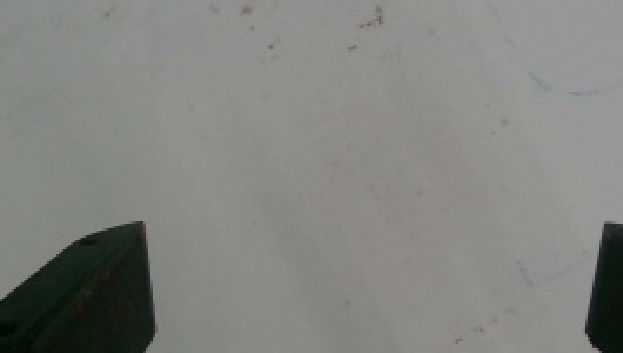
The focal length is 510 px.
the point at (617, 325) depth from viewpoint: 3.5 in
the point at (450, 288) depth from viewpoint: 9.7 in
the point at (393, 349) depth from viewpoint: 9.5 in
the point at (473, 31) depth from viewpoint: 10.6 in
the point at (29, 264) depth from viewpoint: 9.6 in
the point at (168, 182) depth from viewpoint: 9.9 in
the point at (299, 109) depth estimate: 10.2 in
